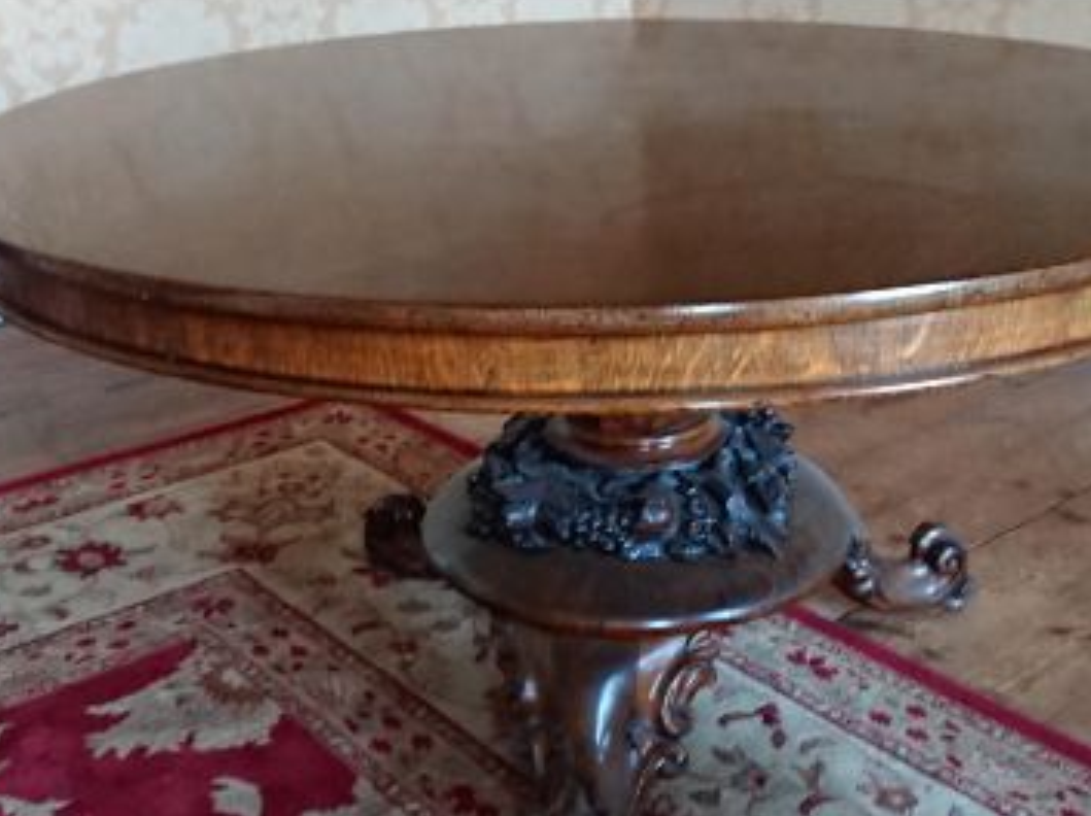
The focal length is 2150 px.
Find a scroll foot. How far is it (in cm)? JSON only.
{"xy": [594, 743], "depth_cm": 231.4}
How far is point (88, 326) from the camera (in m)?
1.887
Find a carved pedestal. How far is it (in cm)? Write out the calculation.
Position in the image: (632, 591)
Opposite edges: (508, 678), (817, 468)
Span in pixels = √((817 - 508)² + (678 - 468)²) = 374 px
Real span ≈ 41.8 cm
Depth = focal length · real span / span in pixels = 2150 · 41.8 / 374 = 240.3 cm
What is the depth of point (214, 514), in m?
3.142
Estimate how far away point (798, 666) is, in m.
2.707
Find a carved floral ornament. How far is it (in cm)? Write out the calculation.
Position in the image: (638, 499)
Opposite edges: (471, 499), (792, 489)
Span in pixels = √((792 - 471)² + (499 - 489)²) = 321 px
Real span ≈ 36.2 cm
Depth = focal length · real span / span in pixels = 2150 · 36.2 / 321 = 242.5 cm
